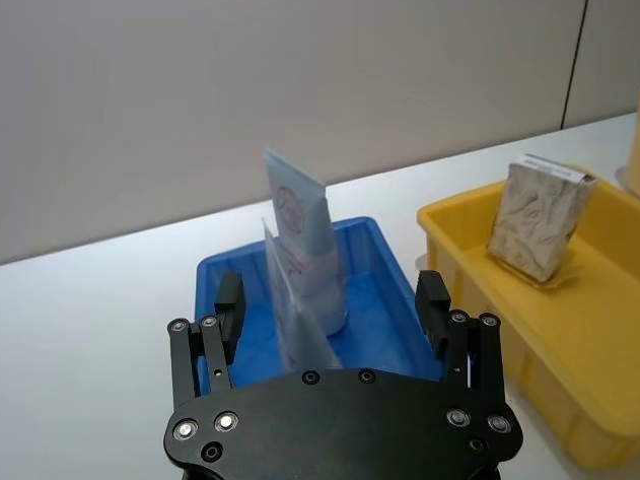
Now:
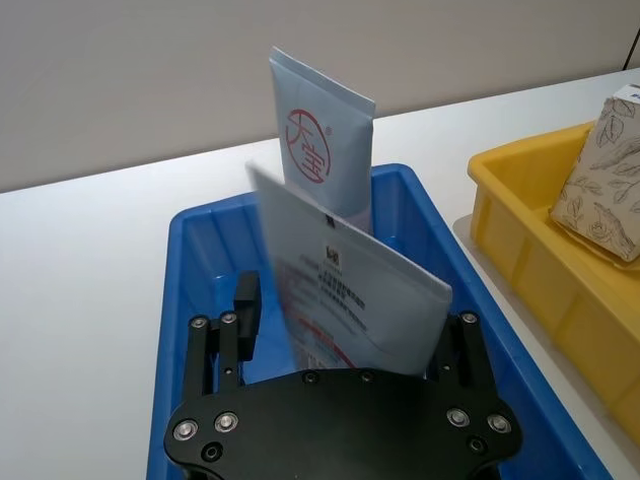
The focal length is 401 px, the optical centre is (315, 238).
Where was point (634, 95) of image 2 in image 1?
[527, 161]
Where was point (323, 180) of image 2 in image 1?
[301, 231]
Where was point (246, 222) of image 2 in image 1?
[254, 265]
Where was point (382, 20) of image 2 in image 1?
[354, 106]
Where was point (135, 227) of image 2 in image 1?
[166, 274]
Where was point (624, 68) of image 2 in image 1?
[561, 128]
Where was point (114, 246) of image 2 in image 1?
[149, 289]
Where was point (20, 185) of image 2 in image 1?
[74, 244]
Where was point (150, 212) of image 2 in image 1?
[177, 262]
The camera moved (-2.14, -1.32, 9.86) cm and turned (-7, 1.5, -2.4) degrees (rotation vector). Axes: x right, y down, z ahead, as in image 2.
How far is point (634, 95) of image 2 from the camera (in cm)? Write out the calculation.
In image 1: (527, 161)
Lens distortion: small
Corrected for the turn = (527, 161) rotated by (7, -1.5, 2.4) degrees = (524, 119)
Parallax in x = 524 − 634 = -110 px
Pixels from centre = 524 − 315 = 209 px
Depth = (focal length × move right − pixels from centre × move ahead) ÷ parallax = (401 × (-2.14) − 209 × 9.86) ÷ (-110) = (-858.14 − 2060.74) ÷ (-110) = -2918.88 ÷ (-110) = 26.5 cm
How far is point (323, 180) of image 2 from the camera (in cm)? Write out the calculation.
In image 1: (301, 231)
Lens distortion: small
Corrected for the turn = (301, 231) rotated by (7, -1.5, 2.4) degrees = (292, 181)
Parallax in x = 292 − 323 = -31 px
Pixels from centre = 292 − 315 = -23 px
Depth = (focal length × move right − pixels from centre × move ahead) ÷ parallax = (401 × (-2.14) − (-23) × 9.86) ÷ (-31) = (-858.14 − (-226.78)) ÷ (-31) = -631.36 ÷ (-31) = 20.4 cm
